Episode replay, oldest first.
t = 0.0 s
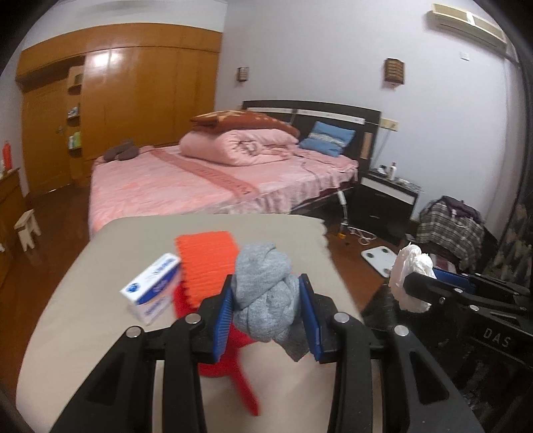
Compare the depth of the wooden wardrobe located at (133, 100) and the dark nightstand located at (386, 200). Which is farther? The wooden wardrobe
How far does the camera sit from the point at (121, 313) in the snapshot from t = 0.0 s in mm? 228 millimetres
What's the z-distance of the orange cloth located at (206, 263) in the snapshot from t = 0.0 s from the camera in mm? 257 millimetres
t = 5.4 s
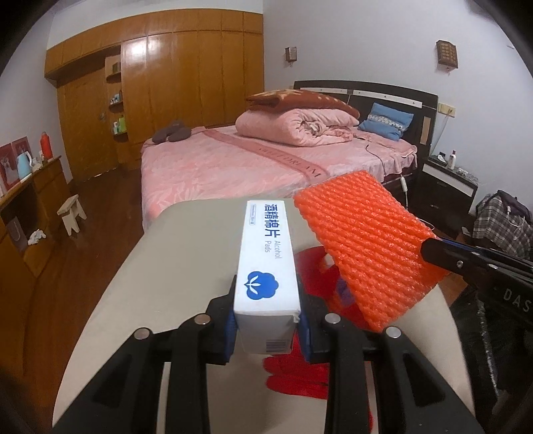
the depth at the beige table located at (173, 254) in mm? 322 millimetres
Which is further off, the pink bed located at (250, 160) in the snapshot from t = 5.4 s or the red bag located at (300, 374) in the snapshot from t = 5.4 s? The pink bed
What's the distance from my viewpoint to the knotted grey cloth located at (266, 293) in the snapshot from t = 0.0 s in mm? 99 millimetres
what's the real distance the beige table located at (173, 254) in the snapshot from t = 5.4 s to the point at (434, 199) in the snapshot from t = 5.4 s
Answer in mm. 1640 millimetres
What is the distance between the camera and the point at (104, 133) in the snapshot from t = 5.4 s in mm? 2202 millimetres
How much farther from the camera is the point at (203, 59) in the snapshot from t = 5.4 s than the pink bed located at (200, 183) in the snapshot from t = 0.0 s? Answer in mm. 1244 millimetres
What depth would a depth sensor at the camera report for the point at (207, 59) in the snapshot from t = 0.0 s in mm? 2449 millimetres
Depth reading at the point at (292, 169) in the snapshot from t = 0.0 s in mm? 1253 millimetres
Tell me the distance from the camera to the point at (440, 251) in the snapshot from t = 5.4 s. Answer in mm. 109 millimetres
